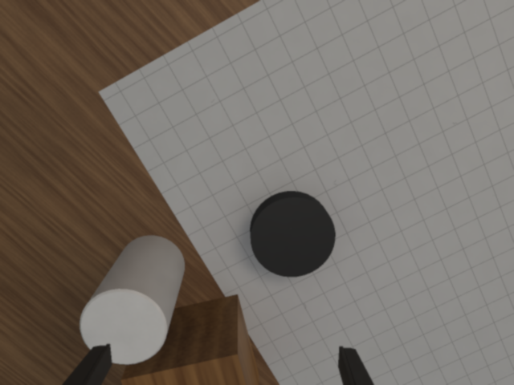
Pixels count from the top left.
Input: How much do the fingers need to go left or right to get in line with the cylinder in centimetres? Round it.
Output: Left by 3 centimetres
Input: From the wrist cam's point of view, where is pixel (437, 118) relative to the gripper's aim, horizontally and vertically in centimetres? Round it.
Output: Right by 9 centimetres and up by 6 centimetres
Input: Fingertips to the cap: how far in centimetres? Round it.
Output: 7 centimetres
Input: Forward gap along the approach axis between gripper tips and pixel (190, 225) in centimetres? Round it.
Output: 8 centimetres
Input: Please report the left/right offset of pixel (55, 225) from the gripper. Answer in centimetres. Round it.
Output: Left by 8 centimetres
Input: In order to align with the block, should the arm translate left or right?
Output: Left
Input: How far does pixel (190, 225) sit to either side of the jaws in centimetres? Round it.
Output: Left by 2 centimetres
